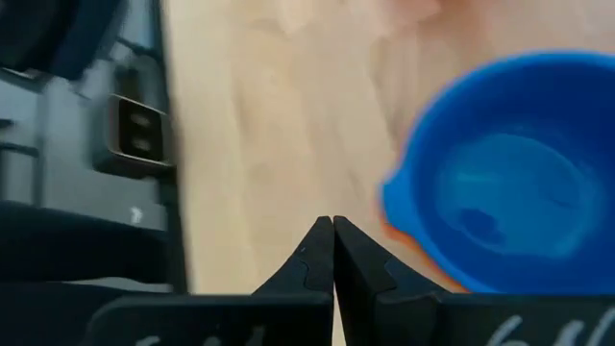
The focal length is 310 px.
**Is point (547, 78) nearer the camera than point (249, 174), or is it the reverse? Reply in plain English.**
Point (547, 78) and point (249, 174) differ in depth, and the closer of them is point (547, 78).

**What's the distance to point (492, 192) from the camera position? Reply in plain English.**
The scene depth at point (492, 192) is 13.7 cm.

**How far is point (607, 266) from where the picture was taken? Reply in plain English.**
The estimated depth of point (607, 266) from the camera is 11.4 cm.

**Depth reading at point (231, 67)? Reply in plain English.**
From the lens, point (231, 67) is about 22.8 cm away.

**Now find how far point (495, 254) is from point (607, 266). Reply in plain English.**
Taking depth into account, point (607, 266) and point (495, 254) are 3.5 cm apart.

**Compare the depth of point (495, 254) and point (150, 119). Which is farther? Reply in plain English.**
Of the pair point (495, 254) and point (150, 119), the one farther out is point (150, 119).

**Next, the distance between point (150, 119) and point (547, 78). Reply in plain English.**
The distance separating point (150, 119) and point (547, 78) is roughly 21.9 cm.

